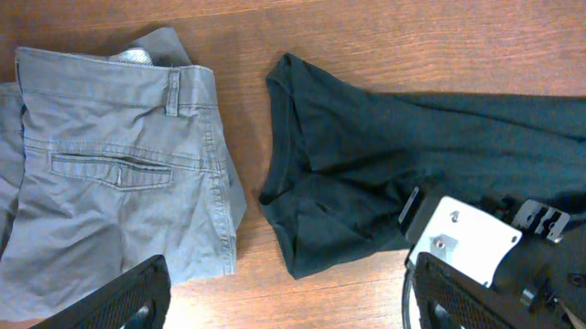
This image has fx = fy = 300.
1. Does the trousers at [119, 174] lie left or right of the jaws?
left
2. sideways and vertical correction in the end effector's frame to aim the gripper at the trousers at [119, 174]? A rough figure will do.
left: 18 cm / down: 7 cm
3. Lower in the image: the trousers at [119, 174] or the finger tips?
the finger tips
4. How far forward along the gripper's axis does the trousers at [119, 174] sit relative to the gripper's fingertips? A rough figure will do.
around 19 cm
